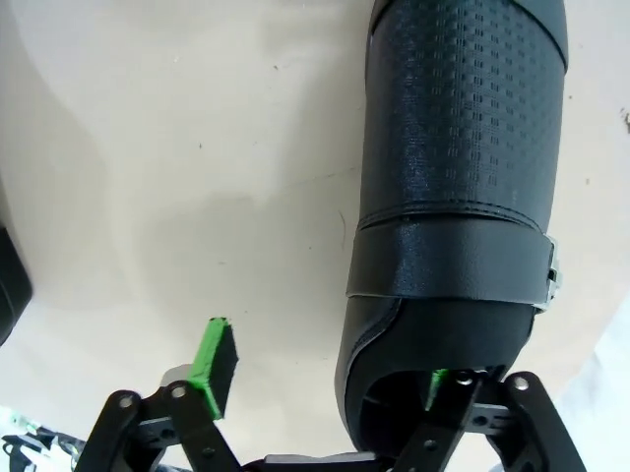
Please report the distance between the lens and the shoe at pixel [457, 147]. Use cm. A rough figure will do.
9 cm
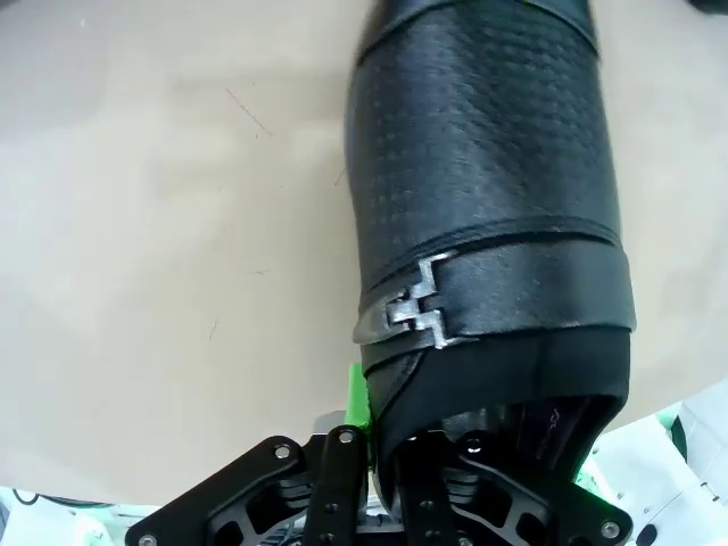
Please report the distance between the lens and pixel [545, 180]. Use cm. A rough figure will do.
9 cm
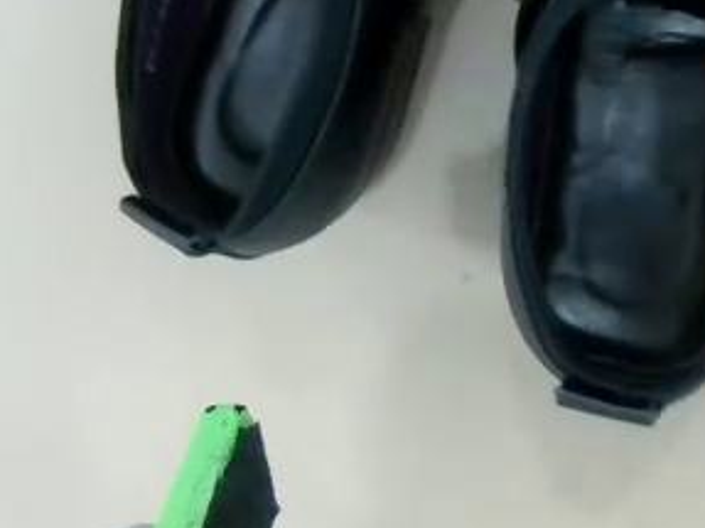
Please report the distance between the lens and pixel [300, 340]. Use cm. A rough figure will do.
33 cm
